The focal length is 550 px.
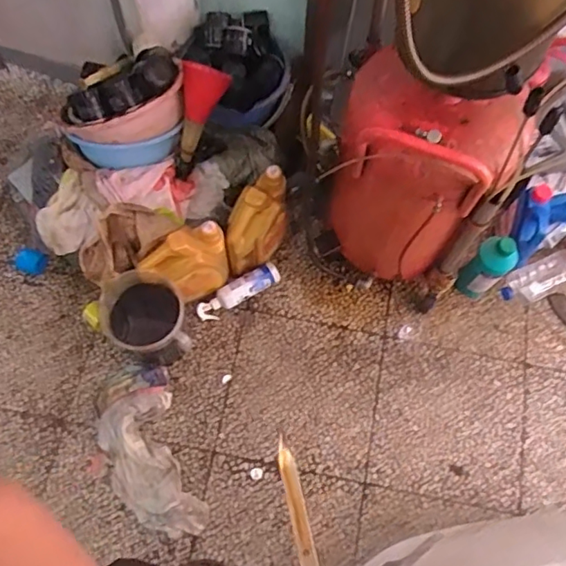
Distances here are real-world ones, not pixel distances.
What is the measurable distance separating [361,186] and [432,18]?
0.38 m

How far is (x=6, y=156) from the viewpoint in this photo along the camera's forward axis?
1.57 metres

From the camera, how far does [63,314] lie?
147.7 centimetres

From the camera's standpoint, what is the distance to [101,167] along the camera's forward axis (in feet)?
4.35

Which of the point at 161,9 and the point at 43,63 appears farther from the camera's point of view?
the point at 43,63

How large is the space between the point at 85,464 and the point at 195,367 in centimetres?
35.3

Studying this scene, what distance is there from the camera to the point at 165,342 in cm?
125.7

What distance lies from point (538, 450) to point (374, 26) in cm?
109.8

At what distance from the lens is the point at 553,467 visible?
4.558ft

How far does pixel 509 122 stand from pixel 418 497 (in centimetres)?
90.0

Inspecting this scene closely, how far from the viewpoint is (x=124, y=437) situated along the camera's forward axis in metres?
1.34

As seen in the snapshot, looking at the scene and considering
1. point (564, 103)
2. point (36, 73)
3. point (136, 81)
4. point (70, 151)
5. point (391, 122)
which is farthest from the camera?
point (36, 73)

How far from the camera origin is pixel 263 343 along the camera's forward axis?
147.7 cm

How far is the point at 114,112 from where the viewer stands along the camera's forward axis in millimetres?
1227

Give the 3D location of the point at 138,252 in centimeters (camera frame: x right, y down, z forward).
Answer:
(-34.7, -7.2, 131.5)

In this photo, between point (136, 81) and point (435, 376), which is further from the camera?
point (435, 376)

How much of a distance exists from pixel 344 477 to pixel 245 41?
3.683 ft

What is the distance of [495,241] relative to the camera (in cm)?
137.4

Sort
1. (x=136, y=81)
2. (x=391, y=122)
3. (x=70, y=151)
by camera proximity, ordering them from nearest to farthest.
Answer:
(x=391, y=122) < (x=136, y=81) < (x=70, y=151)

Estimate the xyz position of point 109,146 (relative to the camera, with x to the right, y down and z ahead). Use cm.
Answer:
(-40.4, -31.8, 128.0)

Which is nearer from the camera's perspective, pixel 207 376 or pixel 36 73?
pixel 207 376

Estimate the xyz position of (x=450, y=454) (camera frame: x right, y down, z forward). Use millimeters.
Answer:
(428, 437, 1401)

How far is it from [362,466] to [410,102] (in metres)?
0.88
